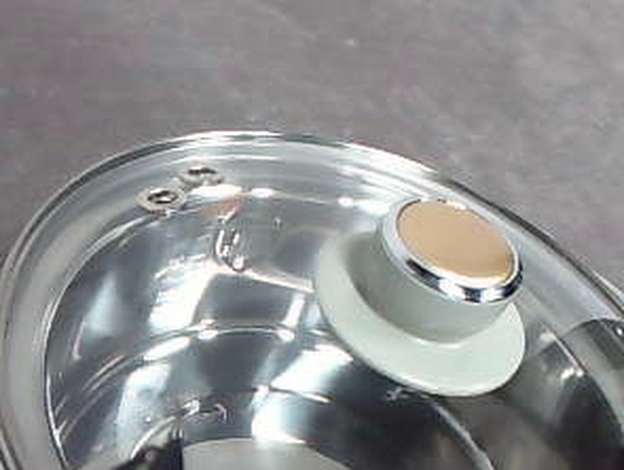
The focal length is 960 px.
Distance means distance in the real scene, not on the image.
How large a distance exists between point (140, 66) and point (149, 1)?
99mm

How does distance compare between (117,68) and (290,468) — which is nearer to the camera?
(290,468)

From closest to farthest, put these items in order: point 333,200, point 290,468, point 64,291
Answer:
1. point 64,291
2. point 333,200
3. point 290,468

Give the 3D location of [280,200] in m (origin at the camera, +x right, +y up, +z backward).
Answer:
(-0.012, 0.014, -0.383)

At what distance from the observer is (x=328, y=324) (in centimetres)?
28.9

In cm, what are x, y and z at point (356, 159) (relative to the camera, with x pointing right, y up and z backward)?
(1.9, 3.2, -40.4)

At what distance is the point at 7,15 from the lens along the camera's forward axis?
66.9 centimetres

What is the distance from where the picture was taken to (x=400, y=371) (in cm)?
27.9

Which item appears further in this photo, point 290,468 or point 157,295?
point 290,468

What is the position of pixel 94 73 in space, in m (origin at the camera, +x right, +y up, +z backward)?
(-0.140, 0.105, -0.647)

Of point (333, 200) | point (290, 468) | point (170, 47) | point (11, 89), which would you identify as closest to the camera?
point (333, 200)

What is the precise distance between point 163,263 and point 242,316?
47 mm

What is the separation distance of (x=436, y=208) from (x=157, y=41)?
1.498 ft

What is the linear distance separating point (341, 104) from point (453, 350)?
0.454 meters

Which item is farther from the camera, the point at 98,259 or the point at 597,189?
the point at 597,189

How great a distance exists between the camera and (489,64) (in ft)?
2.828

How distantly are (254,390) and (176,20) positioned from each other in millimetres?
398

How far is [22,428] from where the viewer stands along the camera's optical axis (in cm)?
26.0

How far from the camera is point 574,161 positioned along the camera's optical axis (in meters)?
0.772

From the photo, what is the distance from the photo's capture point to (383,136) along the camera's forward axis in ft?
2.317

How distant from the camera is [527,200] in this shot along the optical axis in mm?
704

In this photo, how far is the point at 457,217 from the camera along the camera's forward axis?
29.0cm

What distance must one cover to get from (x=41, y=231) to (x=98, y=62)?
0.368 meters
